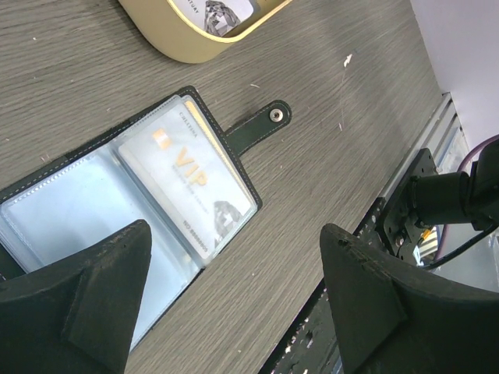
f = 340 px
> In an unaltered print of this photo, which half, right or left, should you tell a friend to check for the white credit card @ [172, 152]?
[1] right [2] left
2
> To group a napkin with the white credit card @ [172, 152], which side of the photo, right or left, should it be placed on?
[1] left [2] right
1
